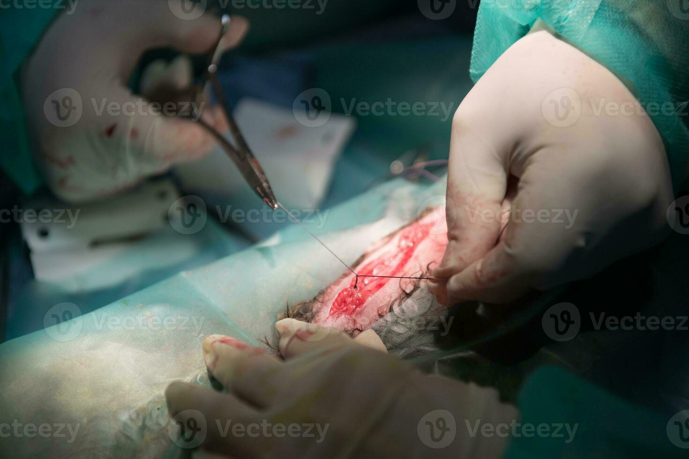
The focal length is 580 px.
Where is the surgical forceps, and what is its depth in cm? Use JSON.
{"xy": [242, 145], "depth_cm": 33.5}
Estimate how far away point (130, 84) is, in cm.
34.5
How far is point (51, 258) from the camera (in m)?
0.346
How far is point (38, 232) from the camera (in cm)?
34.6
